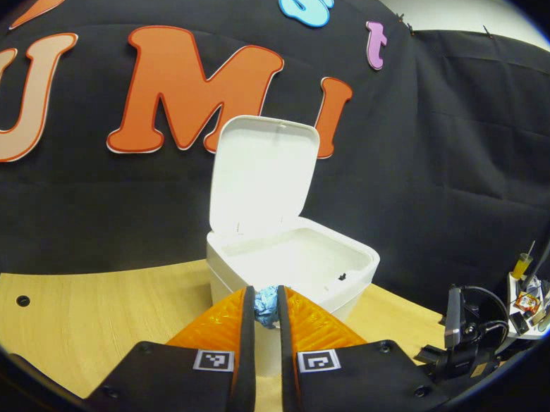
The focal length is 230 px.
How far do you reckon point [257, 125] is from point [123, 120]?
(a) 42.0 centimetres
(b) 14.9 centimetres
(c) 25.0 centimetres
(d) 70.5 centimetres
(c) 25.0 centimetres
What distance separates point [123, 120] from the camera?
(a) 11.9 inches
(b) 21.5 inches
(a) 11.9 inches
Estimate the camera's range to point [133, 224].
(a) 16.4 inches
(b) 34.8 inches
(a) 16.4 inches
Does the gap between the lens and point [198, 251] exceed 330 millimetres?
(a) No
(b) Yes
(b) Yes
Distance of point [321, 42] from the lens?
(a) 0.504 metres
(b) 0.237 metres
(a) 0.504 metres
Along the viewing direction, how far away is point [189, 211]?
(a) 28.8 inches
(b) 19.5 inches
(b) 19.5 inches
